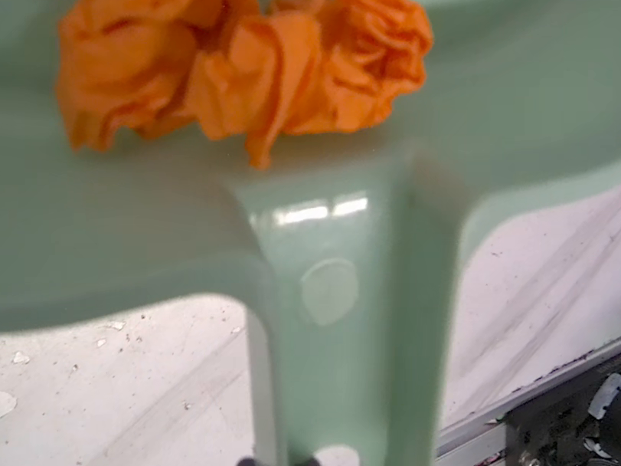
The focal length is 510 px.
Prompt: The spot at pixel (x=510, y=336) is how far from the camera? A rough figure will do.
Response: ~35 cm

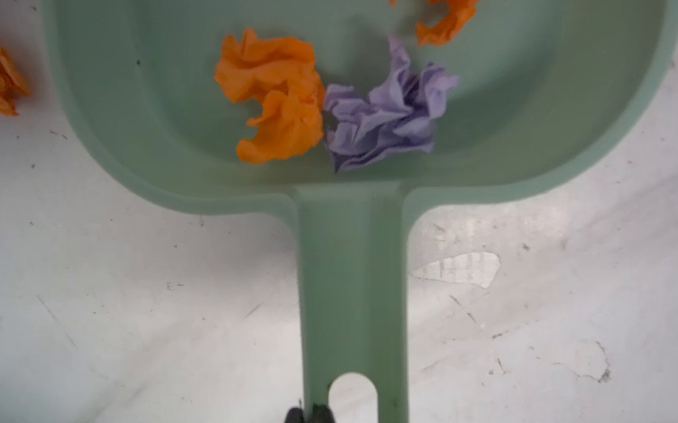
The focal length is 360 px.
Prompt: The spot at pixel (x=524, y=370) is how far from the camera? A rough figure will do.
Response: ~15 cm

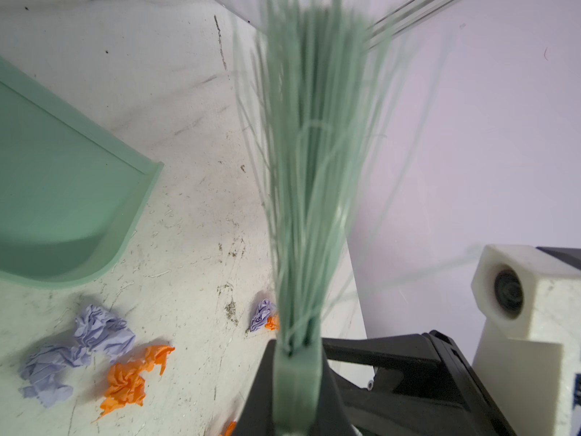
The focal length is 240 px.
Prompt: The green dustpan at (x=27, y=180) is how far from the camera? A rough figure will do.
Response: ~17 cm

